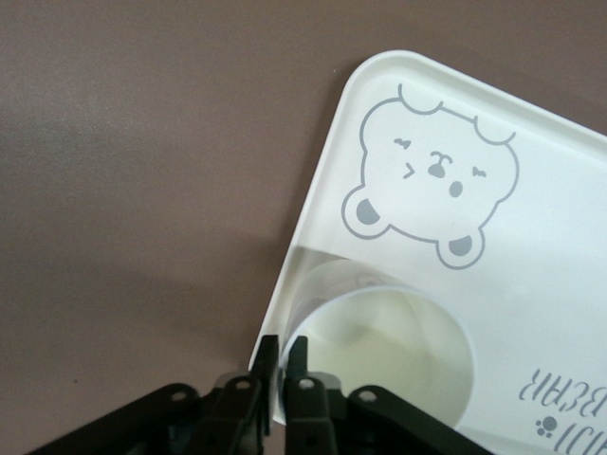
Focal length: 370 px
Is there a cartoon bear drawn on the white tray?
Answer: Yes, a cartoon bear is drawn in grey on the tray.
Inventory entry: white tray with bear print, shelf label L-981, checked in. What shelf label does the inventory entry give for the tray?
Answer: L-981
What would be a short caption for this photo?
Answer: Robot gripper at a cup on a bear tray
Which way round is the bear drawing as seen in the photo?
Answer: Upside down
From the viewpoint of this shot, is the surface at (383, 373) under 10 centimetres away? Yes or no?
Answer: no
